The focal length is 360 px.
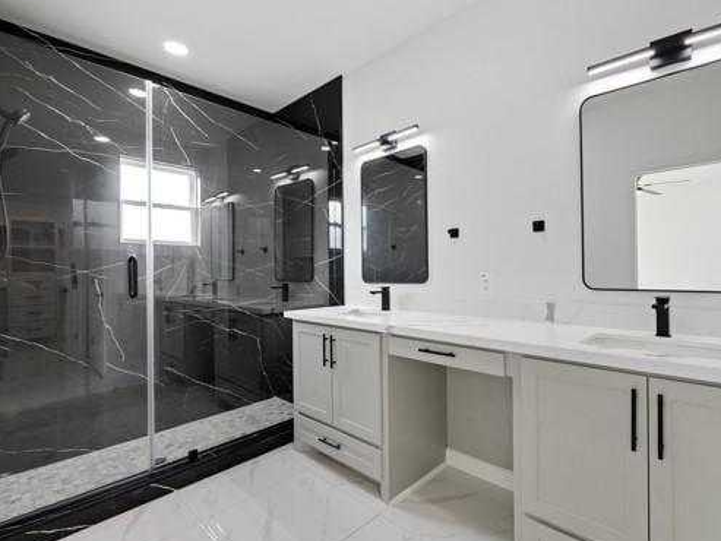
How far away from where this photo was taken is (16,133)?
83.5 inches

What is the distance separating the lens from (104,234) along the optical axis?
7.65 feet

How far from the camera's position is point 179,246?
2.55 meters

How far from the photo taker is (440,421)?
2.07 metres

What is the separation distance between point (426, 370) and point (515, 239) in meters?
0.86

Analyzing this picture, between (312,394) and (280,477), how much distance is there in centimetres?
47

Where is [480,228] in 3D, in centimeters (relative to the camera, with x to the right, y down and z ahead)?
(68, -23, 195)

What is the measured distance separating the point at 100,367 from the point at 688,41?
11.3 feet

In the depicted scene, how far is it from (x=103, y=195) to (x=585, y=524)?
290 cm

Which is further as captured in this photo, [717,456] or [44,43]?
[44,43]

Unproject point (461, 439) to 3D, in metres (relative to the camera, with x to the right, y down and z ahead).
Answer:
(0.59, 0.97, 2.03)

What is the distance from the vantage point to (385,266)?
8.12 ft

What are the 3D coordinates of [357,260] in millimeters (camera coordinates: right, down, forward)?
(-9, -71, 2693)

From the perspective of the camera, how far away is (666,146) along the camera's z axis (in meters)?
1.36

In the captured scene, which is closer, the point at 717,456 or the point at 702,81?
the point at 717,456

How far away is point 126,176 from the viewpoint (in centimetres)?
236

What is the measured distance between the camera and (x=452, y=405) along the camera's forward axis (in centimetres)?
208

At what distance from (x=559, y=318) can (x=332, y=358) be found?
1200mm

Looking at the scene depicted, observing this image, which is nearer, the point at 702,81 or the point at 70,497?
the point at 702,81

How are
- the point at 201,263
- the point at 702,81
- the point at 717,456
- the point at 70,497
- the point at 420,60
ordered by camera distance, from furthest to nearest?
the point at 201,263 > the point at 420,60 > the point at 70,497 > the point at 702,81 > the point at 717,456

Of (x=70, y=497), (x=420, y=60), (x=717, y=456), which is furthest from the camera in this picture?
(x=420, y=60)

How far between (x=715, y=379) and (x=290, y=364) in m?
2.61

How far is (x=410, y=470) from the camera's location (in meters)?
1.87
